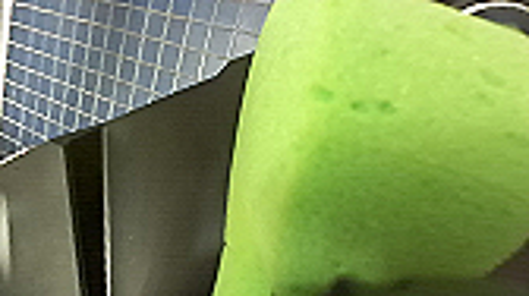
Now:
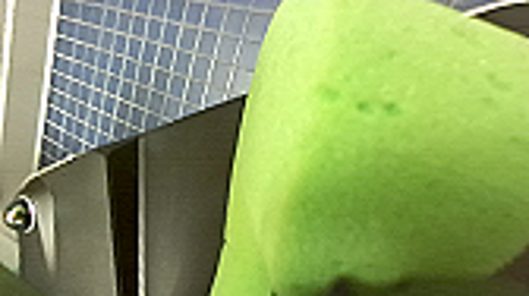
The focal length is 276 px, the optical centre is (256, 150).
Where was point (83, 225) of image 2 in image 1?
[40, 223]
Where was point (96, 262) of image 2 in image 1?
[55, 264]
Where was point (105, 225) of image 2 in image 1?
[65, 223]
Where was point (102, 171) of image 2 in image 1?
[60, 163]
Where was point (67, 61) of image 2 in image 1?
[25, 48]
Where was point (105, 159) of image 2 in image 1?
[63, 149]
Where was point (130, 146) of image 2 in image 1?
[93, 136]
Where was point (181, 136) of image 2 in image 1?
[148, 124]
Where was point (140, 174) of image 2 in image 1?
[104, 166]
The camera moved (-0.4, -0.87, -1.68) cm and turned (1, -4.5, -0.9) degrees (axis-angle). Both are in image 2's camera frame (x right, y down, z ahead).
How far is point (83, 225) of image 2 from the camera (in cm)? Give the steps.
In image 1: (40, 223)
Lens distortion: small
With the camera's turn undone = (40, 223) rotated by (-1, 4.5, 0.9) degrees = (71, 221)
Parallax in x = 71 - 83 = -12 px
Pixels from centre = 71 - 256 = -185 px
Depth = (focal length × move right - pixels from centre × move ahead) / parallax = (276 × (-0.4) - (-185) × (-1.68)) / (-12) = (-110.4 - 310.8) / (-12) = -421.2 / (-12) = 35.1 cm
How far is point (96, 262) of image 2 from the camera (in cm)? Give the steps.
In image 1: (55, 264)
Lens distortion: small
With the camera's turn undone = (55, 264) rotated by (-1, 4.5, 0.9) degrees = (84, 261)
Parallax in x = 84 - 96 = -12 px
Pixels from centre = 84 - 256 = -172 px
Depth = (focal length × move right - pixels from centre × move ahead) / parallax = (276 × (-0.4) - (-172) × (-1.68)) / (-12) = (-110.4 - 288.96) / (-12) = -399.36 / (-12) = 33.3 cm
